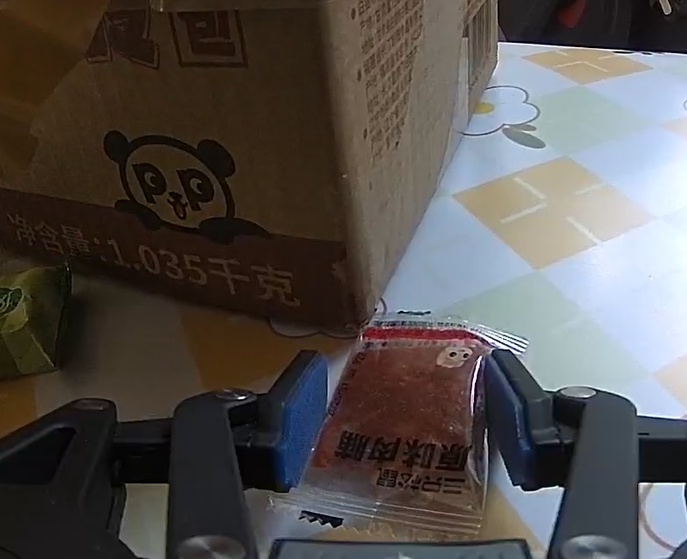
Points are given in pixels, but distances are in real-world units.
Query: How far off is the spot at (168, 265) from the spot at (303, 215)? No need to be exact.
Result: 6 centimetres
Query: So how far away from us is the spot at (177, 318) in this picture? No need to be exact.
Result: 21 centimetres
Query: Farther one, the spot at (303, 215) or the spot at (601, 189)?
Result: the spot at (601, 189)
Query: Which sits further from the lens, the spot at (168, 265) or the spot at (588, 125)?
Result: the spot at (588, 125)
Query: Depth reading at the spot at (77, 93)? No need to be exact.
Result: 17 centimetres
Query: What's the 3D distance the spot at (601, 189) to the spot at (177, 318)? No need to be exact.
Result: 16 centimetres
